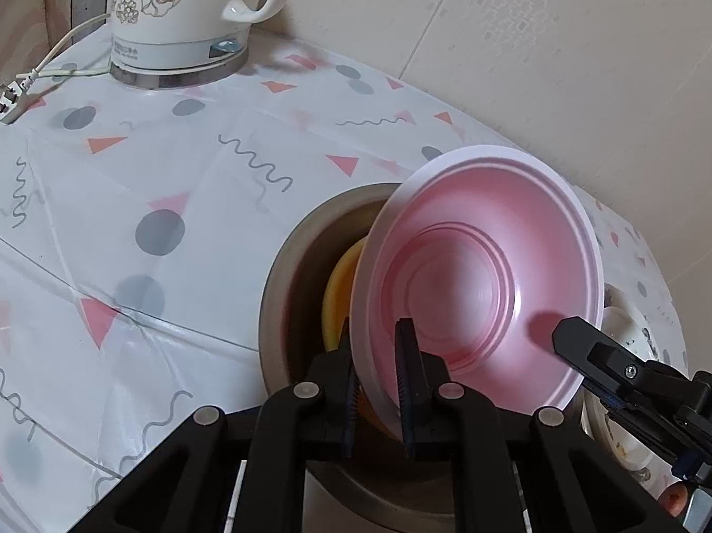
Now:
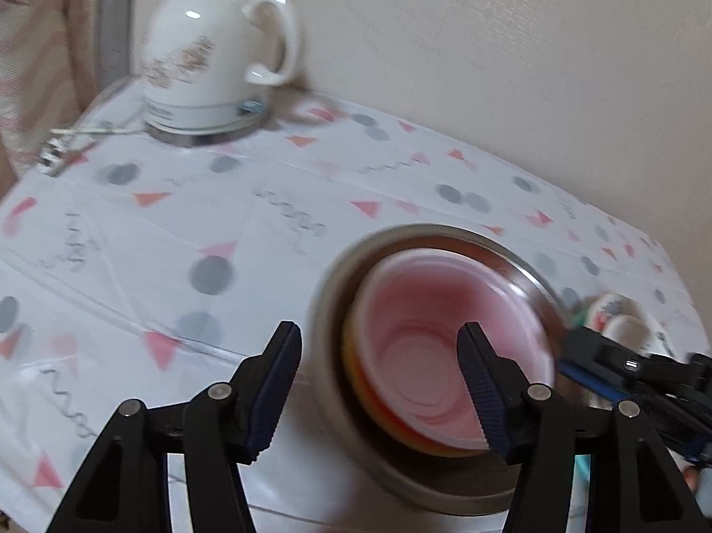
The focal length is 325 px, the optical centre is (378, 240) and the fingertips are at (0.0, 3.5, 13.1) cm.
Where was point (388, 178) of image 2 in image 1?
[369, 134]
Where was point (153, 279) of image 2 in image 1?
[95, 237]
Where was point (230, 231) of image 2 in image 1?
[185, 182]
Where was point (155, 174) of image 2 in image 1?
[113, 118]
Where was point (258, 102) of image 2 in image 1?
[233, 42]
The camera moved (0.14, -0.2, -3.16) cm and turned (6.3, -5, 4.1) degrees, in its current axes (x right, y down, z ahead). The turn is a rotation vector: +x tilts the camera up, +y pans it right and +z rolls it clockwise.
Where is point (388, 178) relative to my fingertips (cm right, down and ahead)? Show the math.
Same point in image 1: (369, 134)
Lens distortion: small
With the camera's turn undone = (369, 134) rotated by (-6.3, 5, -4.1) degrees = (391, 172)
Shift in y = 172 - 178 = -6 px, too small to triangulate
Estimated depth ≈ 31.8 cm
Right of the camera = (x - centre x) · depth / focal length = (388 - 378) · 31.8 / 325 = 1.0 cm
Down from the camera = (y - centre y) · depth / focal length = (178 - 240) · 31.8 / 325 = -6.1 cm
From the fingertips = (right, down, depth) - fingertips = (1.0, -6.1, 31.8) - (0.0, 3.5, 13.1) = (1.0, -9.6, 18.7) cm
Between the fingers? no
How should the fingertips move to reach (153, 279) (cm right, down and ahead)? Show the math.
Same point in image 1: (95, 237)
Lens distortion: too large to triangulate
Estimated depth ≈ 17.4 cm
Right of the camera ≈ -14.6 cm
Down from the camera ≈ 2.5 cm
From the fingertips = (right, down, depth) - fingertips = (-14.6, 2.5, 17.4) - (0.0, 3.5, 13.1) = (-14.6, -1.0, 4.3) cm
Between the fingers? no
